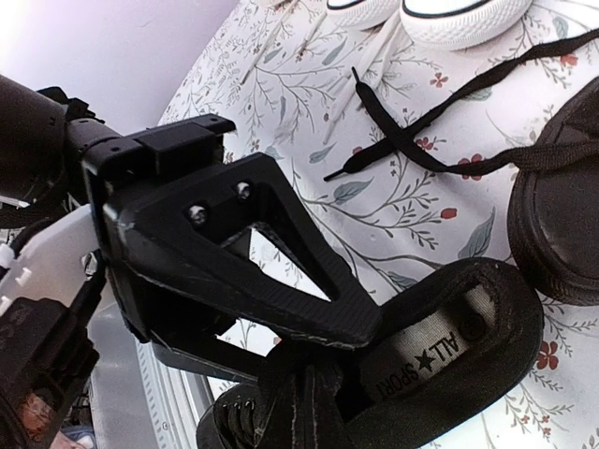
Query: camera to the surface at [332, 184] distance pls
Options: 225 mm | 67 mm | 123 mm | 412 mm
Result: 225 mm
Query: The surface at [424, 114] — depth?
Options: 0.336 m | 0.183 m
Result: 0.183 m
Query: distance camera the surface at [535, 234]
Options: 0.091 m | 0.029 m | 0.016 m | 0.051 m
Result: 0.091 m
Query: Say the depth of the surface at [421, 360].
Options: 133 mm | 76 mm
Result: 133 mm
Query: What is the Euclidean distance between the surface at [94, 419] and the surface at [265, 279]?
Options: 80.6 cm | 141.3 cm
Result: 80.6 cm
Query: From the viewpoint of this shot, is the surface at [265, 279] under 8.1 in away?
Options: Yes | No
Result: Yes
